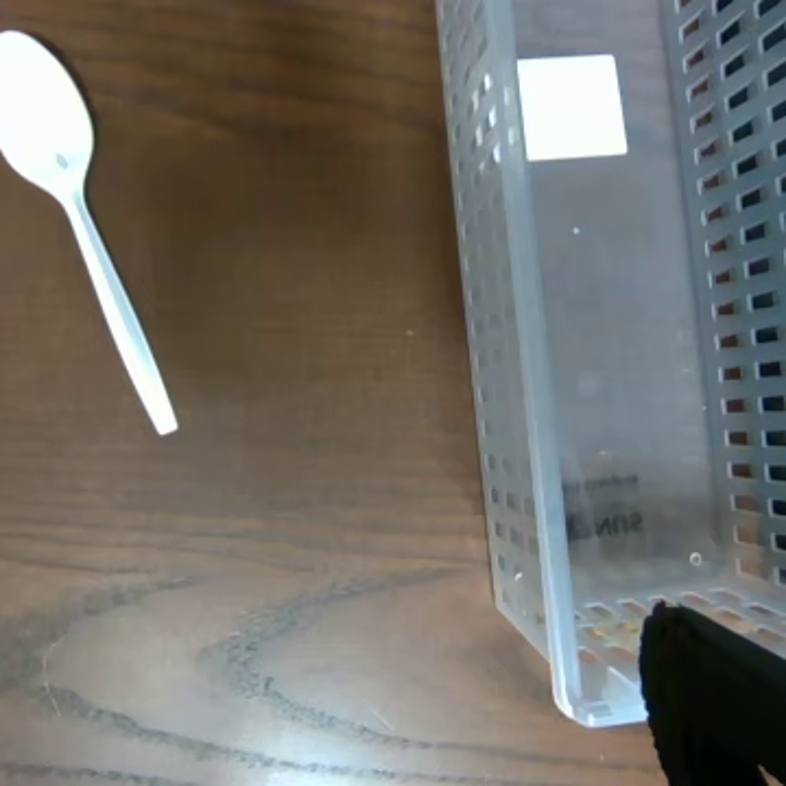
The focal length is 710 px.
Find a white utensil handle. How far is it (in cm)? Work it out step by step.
Position in the image: (129, 339)
Endpoints: (70, 197), (168, 430)
Apparent size = √((168 − 70)² + (430 − 197)²) = 253 px
Real size ≈ 10.4 cm
Depth = focal length × real size / apparent size = 710 × 10.4 / 253 = 29.2 cm
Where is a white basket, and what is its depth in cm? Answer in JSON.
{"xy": [706, 424], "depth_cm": 30.9}
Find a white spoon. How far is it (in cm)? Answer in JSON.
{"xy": [38, 110], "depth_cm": 28.9}
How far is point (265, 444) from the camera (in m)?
0.29
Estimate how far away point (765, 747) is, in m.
0.07
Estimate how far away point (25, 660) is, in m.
0.28
